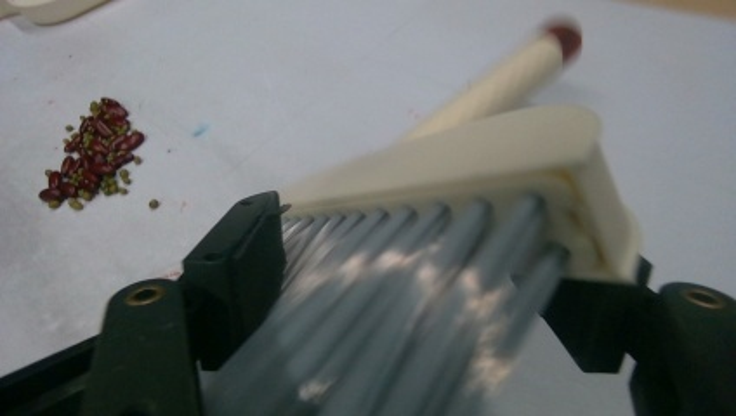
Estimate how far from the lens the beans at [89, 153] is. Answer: 24.1 centimeters.
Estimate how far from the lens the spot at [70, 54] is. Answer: 32.3 centimeters.
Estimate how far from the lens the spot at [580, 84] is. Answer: 23.5 centimeters.
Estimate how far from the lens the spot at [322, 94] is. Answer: 25.5 centimeters.
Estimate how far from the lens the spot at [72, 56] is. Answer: 32.0 centimeters.
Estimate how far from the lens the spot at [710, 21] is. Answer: 25.7 centimeters.
